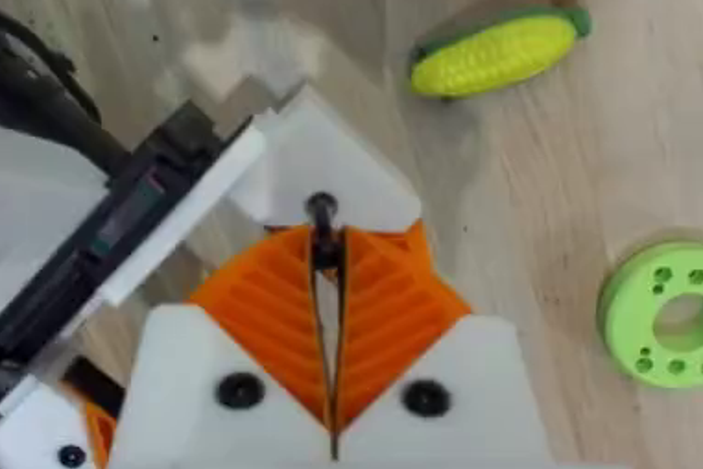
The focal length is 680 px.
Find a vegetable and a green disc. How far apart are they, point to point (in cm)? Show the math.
Vegetable: at (497, 52), depth ~ 34.0 cm
Green disc: at (679, 311), depth ~ 40.8 cm
Gap across the image ~ 19.0 cm
Depth gap = 40.8 - 34.0 = 6.8 cm
Total distance = sqrt(gap across the image**2 + depth gap**2) = sqrt(19.0**2 + 6.8**2) = 20.2 cm
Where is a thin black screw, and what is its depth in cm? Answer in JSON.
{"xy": [321, 209], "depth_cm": 20.5}
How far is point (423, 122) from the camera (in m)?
0.383
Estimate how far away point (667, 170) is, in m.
0.385
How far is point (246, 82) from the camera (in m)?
0.380
